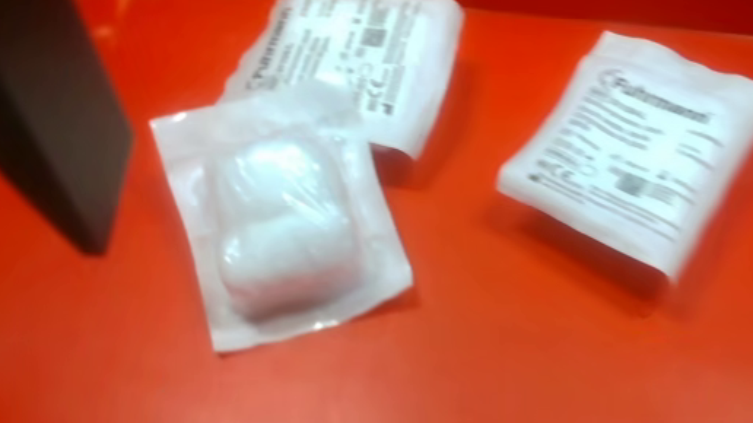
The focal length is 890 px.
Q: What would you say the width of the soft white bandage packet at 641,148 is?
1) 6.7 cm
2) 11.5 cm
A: 1)
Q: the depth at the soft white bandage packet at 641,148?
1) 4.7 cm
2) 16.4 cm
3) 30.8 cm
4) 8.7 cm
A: 3)
